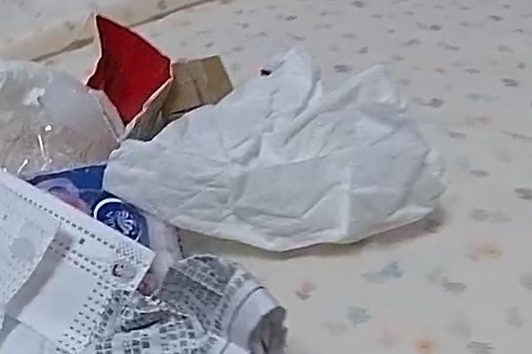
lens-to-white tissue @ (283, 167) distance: 7.6 in
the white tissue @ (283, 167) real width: 3.2 in
